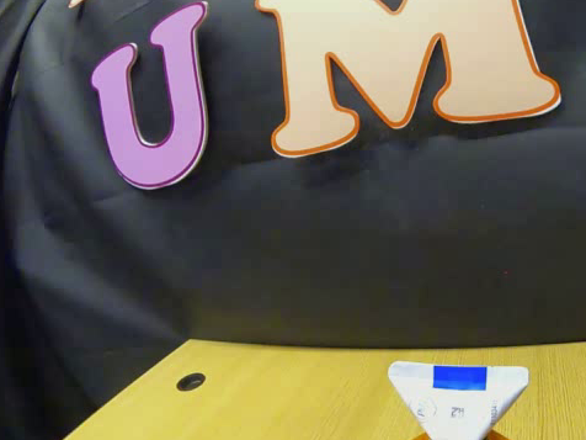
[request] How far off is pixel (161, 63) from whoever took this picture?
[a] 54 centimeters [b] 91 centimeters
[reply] [a]
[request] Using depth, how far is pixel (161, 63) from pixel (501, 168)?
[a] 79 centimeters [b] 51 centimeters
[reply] [b]
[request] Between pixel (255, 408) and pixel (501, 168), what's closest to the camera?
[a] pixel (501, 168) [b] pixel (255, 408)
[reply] [a]
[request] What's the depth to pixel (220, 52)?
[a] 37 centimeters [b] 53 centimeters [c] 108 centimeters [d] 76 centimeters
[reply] [b]
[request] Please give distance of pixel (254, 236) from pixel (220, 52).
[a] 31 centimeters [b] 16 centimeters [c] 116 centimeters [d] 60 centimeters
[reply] [a]
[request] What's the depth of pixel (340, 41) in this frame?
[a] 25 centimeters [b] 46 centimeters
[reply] [b]
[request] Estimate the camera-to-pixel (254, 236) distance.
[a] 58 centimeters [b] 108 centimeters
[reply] [a]
